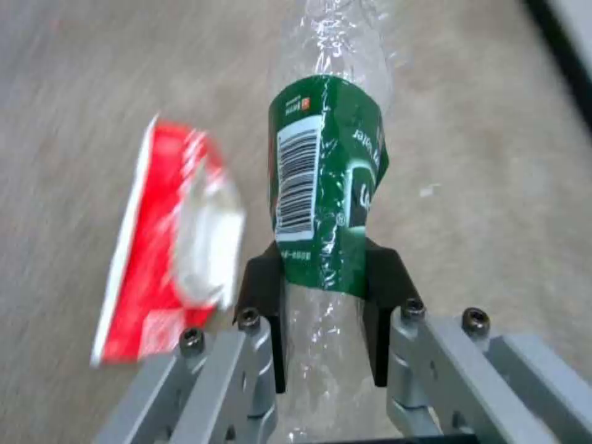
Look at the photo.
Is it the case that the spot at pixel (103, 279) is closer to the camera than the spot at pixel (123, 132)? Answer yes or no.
yes
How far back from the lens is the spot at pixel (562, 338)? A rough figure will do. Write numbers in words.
forty-two centimetres
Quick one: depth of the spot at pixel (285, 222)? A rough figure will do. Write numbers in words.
twelve centimetres
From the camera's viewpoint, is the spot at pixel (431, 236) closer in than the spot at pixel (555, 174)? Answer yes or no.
yes
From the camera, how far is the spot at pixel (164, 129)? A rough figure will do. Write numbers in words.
twenty-nine centimetres
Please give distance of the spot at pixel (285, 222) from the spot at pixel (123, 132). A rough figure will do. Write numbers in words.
twenty-four centimetres
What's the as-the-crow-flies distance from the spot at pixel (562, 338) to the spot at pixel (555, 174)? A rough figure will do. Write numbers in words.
twenty-four centimetres
